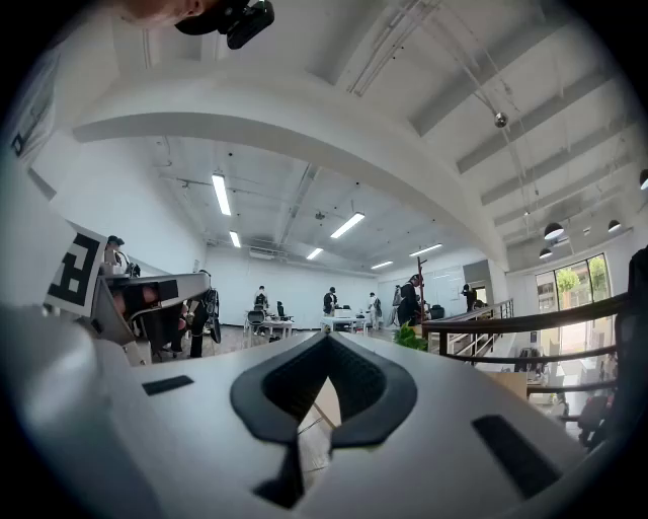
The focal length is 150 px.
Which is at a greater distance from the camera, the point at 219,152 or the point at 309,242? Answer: The point at 309,242 is more distant.
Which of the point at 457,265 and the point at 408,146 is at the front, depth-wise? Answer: Pretty sure it's the point at 408,146.
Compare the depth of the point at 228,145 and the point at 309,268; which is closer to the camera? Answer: the point at 228,145
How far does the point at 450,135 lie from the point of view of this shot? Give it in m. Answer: I'd say 1.80m.
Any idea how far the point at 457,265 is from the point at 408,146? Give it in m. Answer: 4.77m or so.
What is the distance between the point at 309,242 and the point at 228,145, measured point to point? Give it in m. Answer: ~4.58m
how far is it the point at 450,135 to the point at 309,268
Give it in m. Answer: Approximately 6.25m.
